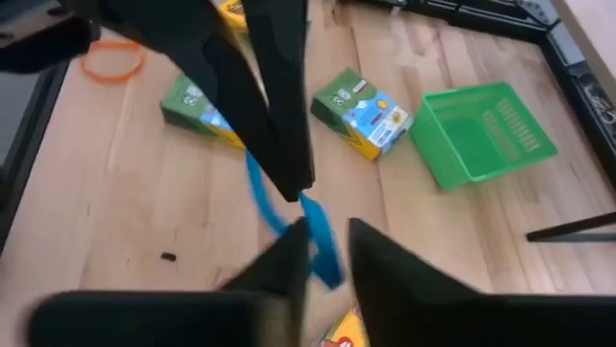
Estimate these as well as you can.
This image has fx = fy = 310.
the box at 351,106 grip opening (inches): 4
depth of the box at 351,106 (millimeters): 358
